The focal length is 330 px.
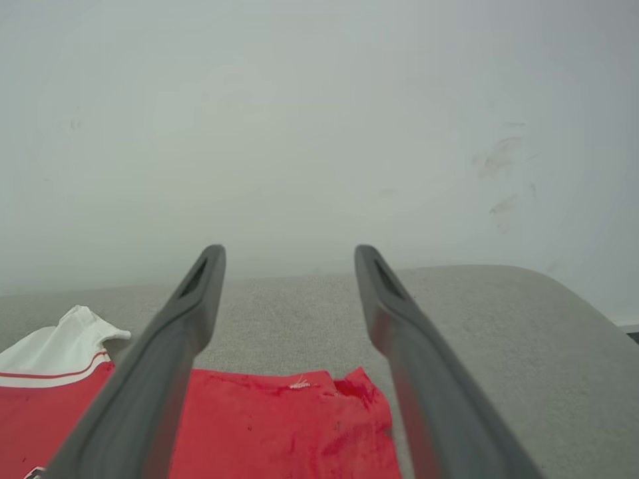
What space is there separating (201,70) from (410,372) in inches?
22.41

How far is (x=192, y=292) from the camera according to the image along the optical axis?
0.083 meters

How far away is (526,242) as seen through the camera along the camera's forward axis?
2.156ft

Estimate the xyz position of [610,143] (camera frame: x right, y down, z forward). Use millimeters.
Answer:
(489, -162, 580)

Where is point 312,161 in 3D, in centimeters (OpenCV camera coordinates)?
(-1.3, -13.7, 57.6)

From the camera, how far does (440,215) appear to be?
2.059ft

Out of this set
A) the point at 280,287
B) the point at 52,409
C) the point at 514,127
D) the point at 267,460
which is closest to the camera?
the point at 267,460

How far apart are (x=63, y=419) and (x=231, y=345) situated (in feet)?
0.546

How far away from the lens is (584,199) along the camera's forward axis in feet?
2.043

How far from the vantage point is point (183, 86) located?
51.4 centimetres

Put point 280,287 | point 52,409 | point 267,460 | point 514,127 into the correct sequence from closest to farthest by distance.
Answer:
point 267,460
point 52,409
point 280,287
point 514,127

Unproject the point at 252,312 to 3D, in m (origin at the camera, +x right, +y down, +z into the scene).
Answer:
(-0.086, 0.093, 0.411)

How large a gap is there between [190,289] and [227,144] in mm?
519

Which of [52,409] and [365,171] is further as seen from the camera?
[365,171]

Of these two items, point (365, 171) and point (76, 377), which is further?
point (365, 171)

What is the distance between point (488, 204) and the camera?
2.035 ft

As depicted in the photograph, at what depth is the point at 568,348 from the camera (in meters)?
0.338

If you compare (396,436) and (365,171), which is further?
(365,171)

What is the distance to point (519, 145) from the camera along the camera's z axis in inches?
22.69

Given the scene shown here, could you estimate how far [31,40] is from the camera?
47.3 centimetres

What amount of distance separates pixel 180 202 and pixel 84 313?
0.266 meters

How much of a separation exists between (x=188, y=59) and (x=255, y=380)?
1.605ft

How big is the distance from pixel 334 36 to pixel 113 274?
0.629 m
